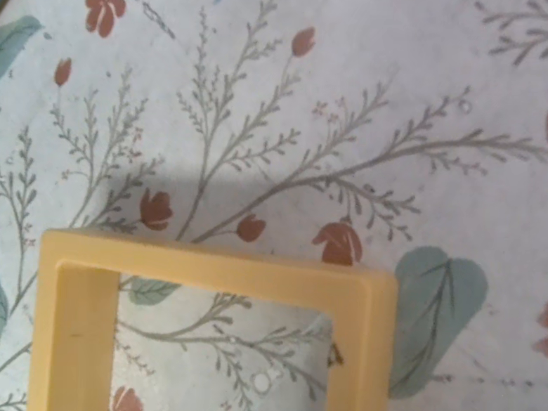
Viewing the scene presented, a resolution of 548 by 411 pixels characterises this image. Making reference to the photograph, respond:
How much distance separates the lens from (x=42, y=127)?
0.165 meters

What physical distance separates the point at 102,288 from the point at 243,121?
59mm

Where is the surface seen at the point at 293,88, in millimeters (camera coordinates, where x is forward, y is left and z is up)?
(120, -6, 27)

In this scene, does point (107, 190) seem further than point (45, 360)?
Yes

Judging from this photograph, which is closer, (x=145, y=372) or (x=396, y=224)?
(x=396, y=224)

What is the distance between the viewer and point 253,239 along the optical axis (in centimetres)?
12.3

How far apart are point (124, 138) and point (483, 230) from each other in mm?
104

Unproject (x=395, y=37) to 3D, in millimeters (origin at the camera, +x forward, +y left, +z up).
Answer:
(107, -28, 36)

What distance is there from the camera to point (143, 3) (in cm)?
14.7

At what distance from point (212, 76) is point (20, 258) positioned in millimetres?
89

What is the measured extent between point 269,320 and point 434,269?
0.044 m

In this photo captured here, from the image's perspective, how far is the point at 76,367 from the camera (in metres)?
0.134

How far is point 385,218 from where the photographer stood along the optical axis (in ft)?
0.346

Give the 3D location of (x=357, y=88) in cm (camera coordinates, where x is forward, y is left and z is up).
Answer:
(11.1, -2.1, 2.6)

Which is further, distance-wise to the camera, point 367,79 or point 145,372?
point 145,372

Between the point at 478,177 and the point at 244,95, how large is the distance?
0.063 metres

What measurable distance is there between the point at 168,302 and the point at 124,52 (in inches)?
2.74

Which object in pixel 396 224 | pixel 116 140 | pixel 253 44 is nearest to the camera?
pixel 396 224

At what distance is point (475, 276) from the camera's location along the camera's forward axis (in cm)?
9.4

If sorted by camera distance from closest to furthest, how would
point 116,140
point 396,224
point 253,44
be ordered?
point 396,224 → point 253,44 → point 116,140

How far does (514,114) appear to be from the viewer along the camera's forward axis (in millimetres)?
93

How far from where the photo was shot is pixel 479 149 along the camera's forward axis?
3.78 inches

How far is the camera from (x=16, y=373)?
0.165 meters
